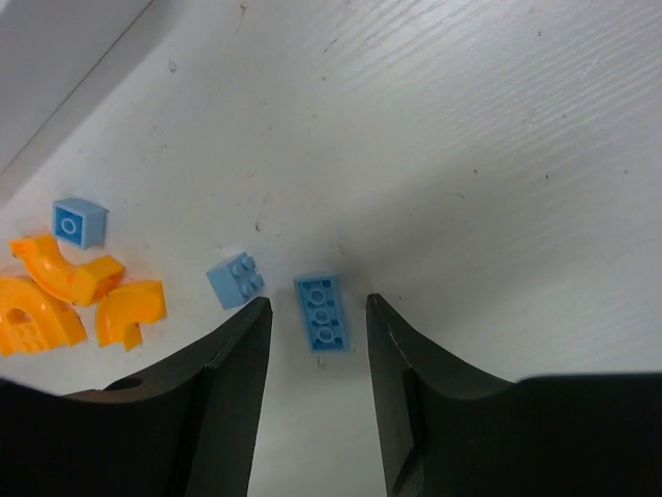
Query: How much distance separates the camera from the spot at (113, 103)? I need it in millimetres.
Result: 152 mm
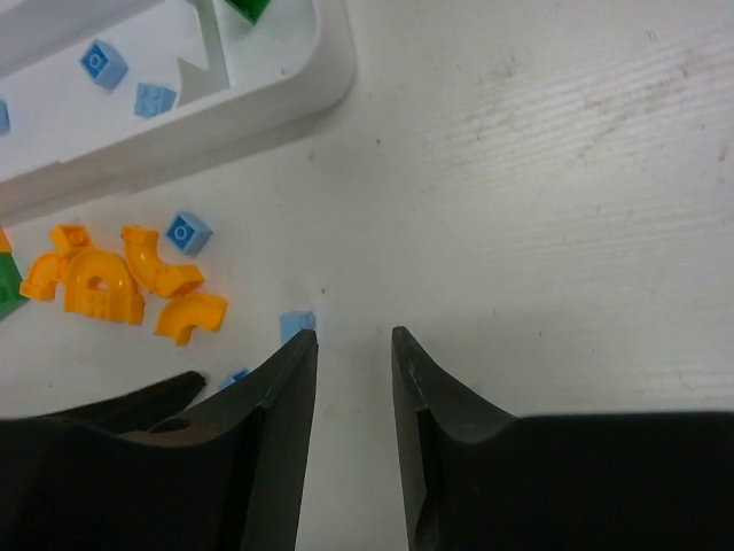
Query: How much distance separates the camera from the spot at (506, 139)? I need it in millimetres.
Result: 189 mm
